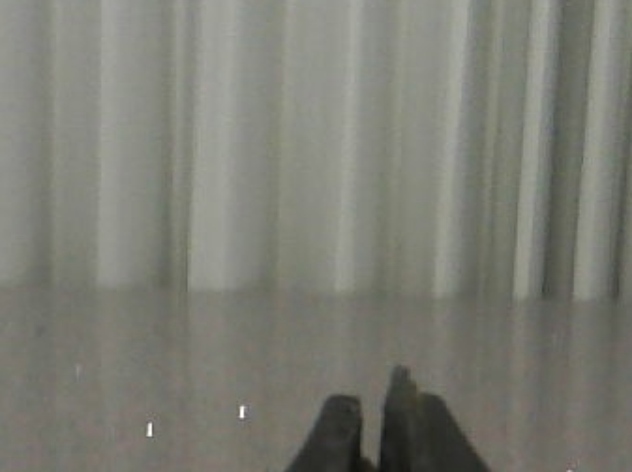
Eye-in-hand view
Question: Along the viewing direction, how far away is the spot at x=346, y=285, in metres? Digits only.
Answer: 1.21

Question: Depth of the spot at x=404, y=47 from the viewer, in metres? Digits only.
Answer: 1.21

Question: Depth to the spot at x=182, y=36, please. I need it in metres. Digits only.
Answer: 1.18

Question: Length of the straight line joining the spot at x=310, y=17 and the spot at x=119, y=23, in metres? Digits only.
Answer: 0.24

Question: If I'm looking through this camera, how far away is the spot at x=571, y=57, in metres? Digits only.
Answer: 1.20

Question: I'd like the distance from the camera to the spot at x=432, y=105. I need it in metres. Digits only.
Answer: 1.22

